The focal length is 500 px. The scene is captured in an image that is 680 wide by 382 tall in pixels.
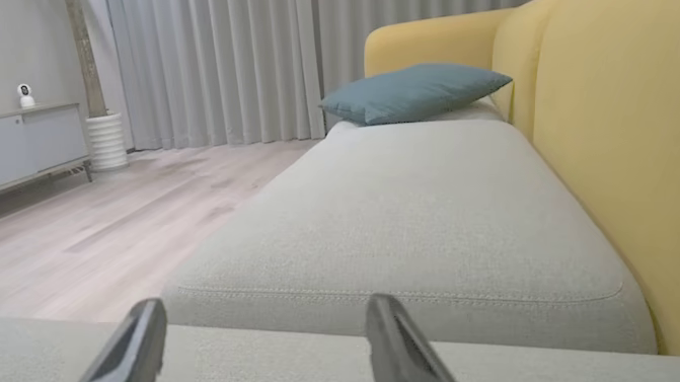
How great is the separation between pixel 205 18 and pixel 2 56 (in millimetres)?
1466

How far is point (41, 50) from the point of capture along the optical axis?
308.5 centimetres

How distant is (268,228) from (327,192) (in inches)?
6.58

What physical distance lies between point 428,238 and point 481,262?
74 millimetres

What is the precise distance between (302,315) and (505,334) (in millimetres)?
206

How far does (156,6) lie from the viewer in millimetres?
3812

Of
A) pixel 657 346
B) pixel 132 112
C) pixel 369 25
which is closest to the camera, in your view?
pixel 657 346

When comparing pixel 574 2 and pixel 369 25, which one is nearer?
pixel 574 2

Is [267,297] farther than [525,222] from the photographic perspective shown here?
No

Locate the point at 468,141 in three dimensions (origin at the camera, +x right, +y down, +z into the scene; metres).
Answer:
(0.275, -0.103, 1.179)

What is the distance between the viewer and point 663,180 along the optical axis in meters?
0.571

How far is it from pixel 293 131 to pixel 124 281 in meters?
2.572

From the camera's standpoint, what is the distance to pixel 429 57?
2.779m

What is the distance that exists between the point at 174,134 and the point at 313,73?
4.070 feet

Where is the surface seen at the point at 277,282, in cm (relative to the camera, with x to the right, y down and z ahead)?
(-7.2, 10.5, 56.7)

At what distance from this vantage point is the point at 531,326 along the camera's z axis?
1.655ft

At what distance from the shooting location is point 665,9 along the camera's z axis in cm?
62.8

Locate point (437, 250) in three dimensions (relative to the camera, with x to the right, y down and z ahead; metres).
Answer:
(0.108, 0.069, 0.582)

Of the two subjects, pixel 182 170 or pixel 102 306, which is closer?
pixel 102 306

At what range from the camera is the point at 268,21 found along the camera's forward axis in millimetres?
3733

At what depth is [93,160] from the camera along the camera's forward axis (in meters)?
3.236

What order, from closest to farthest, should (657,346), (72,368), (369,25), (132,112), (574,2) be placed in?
(72,368) → (657,346) → (574,2) → (369,25) → (132,112)

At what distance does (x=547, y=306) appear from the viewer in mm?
510
